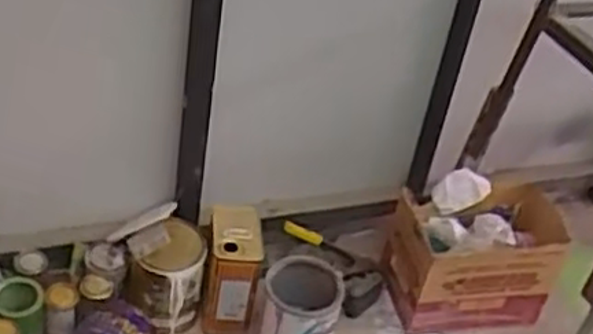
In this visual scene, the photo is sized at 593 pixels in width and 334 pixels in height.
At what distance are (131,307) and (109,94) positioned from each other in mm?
687

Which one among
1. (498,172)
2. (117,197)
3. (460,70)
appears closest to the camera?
(117,197)

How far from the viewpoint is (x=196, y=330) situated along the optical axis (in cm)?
197.9

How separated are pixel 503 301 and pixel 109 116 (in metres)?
1.076

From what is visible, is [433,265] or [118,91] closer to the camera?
[118,91]

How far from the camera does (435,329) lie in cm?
204.4

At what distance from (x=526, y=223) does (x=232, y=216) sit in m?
0.664

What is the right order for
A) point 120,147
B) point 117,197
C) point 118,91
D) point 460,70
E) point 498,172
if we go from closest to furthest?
point 118,91, point 120,147, point 117,197, point 460,70, point 498,172

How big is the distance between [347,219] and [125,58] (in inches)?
42.56

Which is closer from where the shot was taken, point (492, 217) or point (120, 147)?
point (120, 147)

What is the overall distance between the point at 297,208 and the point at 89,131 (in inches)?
35.01

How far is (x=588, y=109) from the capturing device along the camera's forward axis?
2229 millimetres

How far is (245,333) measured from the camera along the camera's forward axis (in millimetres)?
1948

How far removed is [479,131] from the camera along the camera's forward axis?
199.2 centimetres

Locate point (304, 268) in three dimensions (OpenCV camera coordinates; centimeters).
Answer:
(1.5, 21.8, 191.8)

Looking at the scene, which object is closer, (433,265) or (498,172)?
(433,265)

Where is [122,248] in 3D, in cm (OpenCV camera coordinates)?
(-37.7, 17.6, 189.6)

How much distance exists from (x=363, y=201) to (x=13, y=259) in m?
0.843

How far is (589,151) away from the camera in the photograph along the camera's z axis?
231.6cm

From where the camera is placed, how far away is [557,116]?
2.261 m

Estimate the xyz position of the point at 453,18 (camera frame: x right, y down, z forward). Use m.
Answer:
(0.336, -0.320, 1.962)

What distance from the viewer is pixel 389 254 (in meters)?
2.154

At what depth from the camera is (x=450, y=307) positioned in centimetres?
202.5
